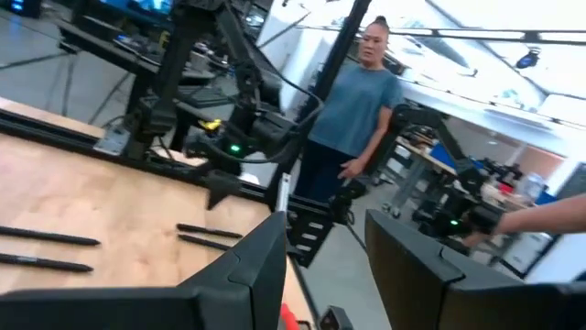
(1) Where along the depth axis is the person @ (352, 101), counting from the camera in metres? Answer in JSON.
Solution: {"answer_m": 1.474}
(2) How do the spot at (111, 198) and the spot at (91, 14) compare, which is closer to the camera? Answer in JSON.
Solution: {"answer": "spot at (111, 198)"}
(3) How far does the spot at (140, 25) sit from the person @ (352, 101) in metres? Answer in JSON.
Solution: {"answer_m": 1.000}
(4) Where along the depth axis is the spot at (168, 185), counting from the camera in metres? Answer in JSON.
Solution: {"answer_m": 0.683}
